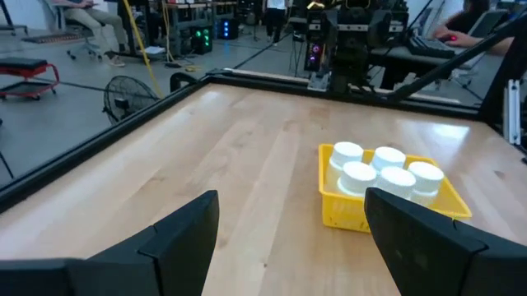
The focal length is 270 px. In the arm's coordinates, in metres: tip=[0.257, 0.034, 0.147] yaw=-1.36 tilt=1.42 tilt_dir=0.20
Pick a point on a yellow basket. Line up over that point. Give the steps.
Yellow basket: pixel (342, 206)
Going straight down, the gripper lands: below the picture
Gap right in the picture ≈ 0.084 m
Gap up in the picture ≈ 0.140 m
Picture right, in the arm's axes = (cos(yaw), sin(yaw)) = (cos(-1.36), sin(-1.36)) = (0.209, -0.978)
Picture up, in the arm's axes = (-sin(yaw), cos(yaw)) = (0.978, 0.209)
Move = gap right × picture right + gap up × picture up = 0.084 × (0.209, -0.978) + 0.140 × (0.978, 0.209) = (0.154, -0.053) m
Goal = tip + move = (0.257, 0.034) + (0.154, -0.053) = (0.411, -0.019) m
Distance to move = √(0.154² + (-0.053)²) = 0.163 m
Lined up before the move (within 0.02 m)? 0.163 ≥ 0.02, so no
